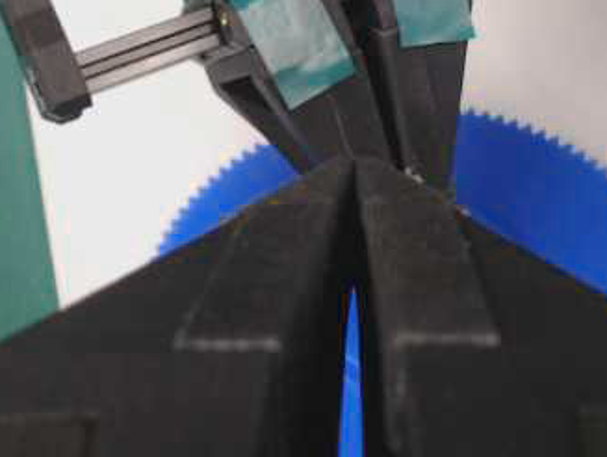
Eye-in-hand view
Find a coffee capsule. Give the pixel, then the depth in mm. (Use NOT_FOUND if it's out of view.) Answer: NOT_FOUND
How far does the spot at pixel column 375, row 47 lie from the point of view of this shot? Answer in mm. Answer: ~267 mm
